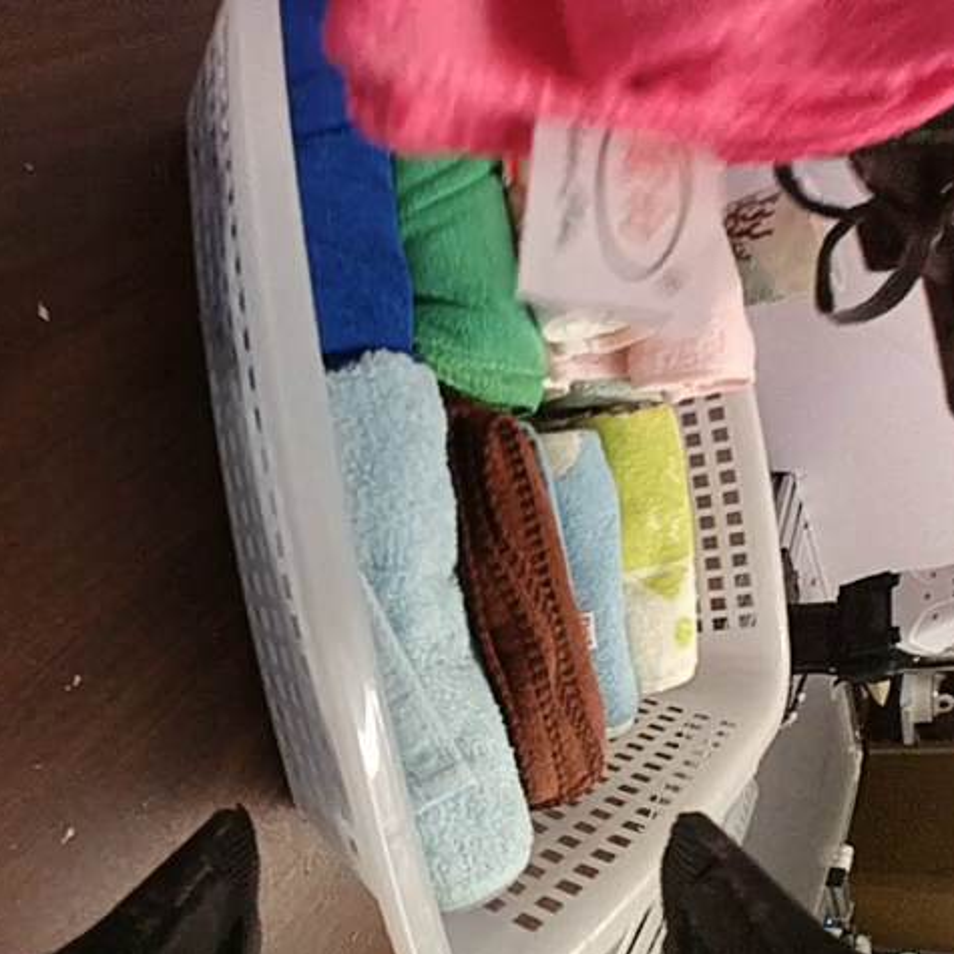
Turning the image 90 degrees counterclockwise, in which half would the pink cloth seen at 748,79 land, top or bottom?
=> top
Would panning the wrist camera slightly left bring the pink cloth seen at 748,79 nearer the image centre?
=> no
